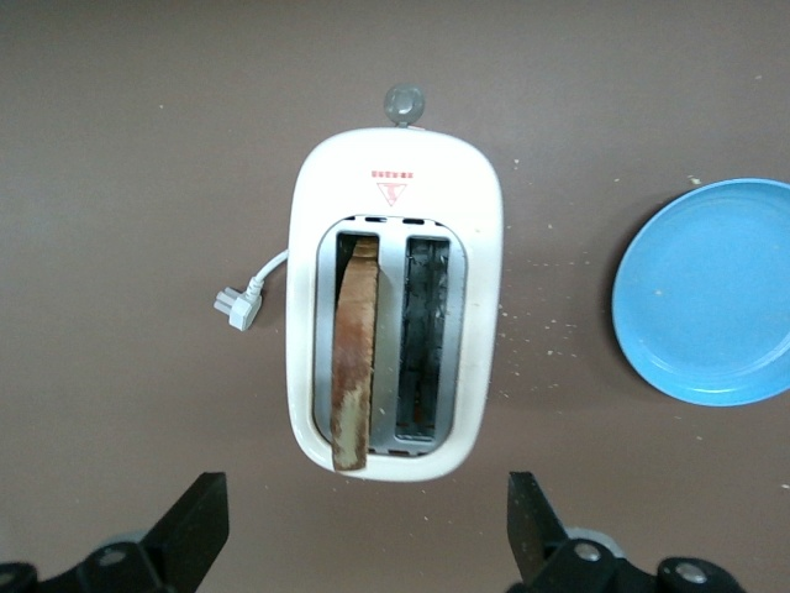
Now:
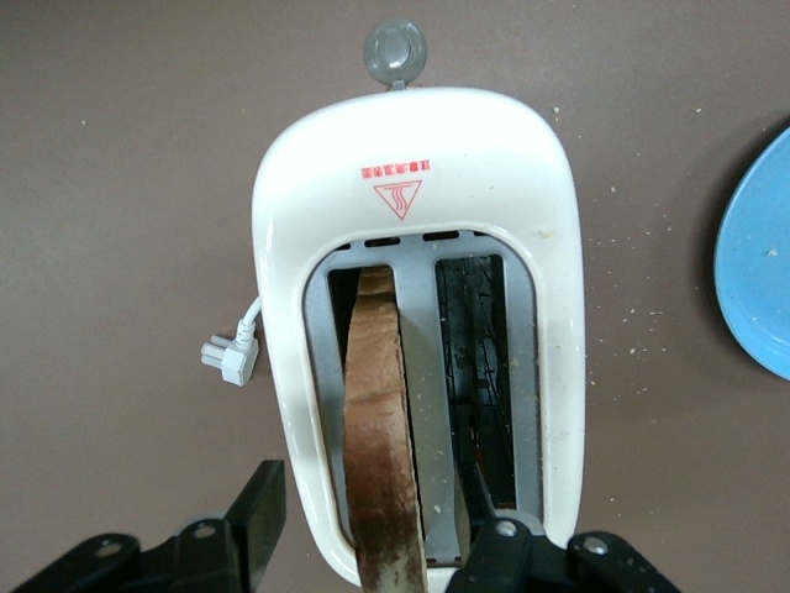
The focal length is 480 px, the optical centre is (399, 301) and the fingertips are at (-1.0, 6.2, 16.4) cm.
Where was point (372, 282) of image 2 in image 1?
[363, 250]
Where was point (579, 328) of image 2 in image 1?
[493, 296]
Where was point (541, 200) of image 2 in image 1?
[479, 210]
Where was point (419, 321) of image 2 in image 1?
[390, 275]
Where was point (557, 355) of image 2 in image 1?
[475, 310]
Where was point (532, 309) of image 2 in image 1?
[464, 278]
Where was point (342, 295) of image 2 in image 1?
[343, 254]
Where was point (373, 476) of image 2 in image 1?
[350, 338]
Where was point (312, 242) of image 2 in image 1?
[331, 211]
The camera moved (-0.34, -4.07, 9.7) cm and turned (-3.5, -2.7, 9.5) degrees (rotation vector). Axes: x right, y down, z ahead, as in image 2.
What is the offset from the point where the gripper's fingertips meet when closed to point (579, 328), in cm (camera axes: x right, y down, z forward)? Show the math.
Same point in image 1: (493, 296)
Lens distortion: small
Corrected for the turn = (493, 296) rotated by (3.5, 2.7, -9.5) degrees = (512, 249)
Parallax in y = 249 - 328 = -79 px
Pixels from centre = 249 - 301 = -52 px
Depth = (focal length * move down - pixels from centre * move ahead) / parallax = (480 * (-4.07) - (-52) * 9.7) / (-79) = (-1953.6 - (-504.4)) / (-79) = -1449.2 / (-79) = 18.3 cm
Right of the camera = (x - centre x) * depth / focal length = (579 - 399) * 18.3 / 480 = 6.9 cm
Down from the camera = (y - centre y) * depth / focal length = (328 - 301) * 18.3 / 480 = 1.0 cm
Offset = (right, down, depth) - fingertips = (6.9, 1.0, 18.3) - (-1.0, 6.2, 16.4) = (7.9, -5.2, 1.9) cm
Would closing now pinch that exact spot? no
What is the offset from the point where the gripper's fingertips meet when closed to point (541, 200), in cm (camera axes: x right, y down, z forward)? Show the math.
Same point in image 1: (479, 210)
Lens distortion: small
Corrected for the turn = (479, 210) rotated by (3.5, 2.7, -9.5) degrees = (485, 164)
Parallax in x = 485 - 541 = -56 px
Pixels from centre = 485 - 399 = 86 px
Depth = (focal length * move right - pixels from centre * move ahead) / parallax = (480 * (-0.34) - 86 * 9.7) / (-56) = (-163.2 - 834.2) / (-56) = -997.4 / (-56) = 17.8 cm
Right of the camera = (x - centre x) * depth / focal length = (541 - 399) * 17.8 / 480 = 5.3 cm
Down from the camera = (y - centre y) * depth / focal length = (200 - 301) * 17.8 / 480 = -3.7 cm
Offset = (right, down, depth) - fingertips = (5.3, -3.7, 17.8) - (-1.0, 6.2, 16.4) = (6.3, -9.9, 1.4) cm
Would closing now pinch that exact spot? no
